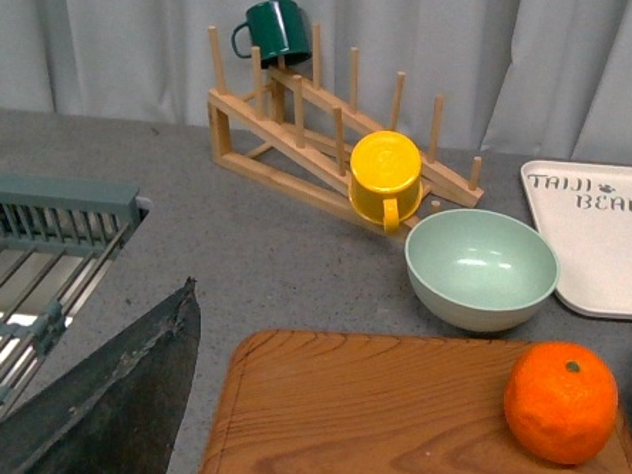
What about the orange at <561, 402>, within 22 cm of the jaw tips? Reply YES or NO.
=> NO
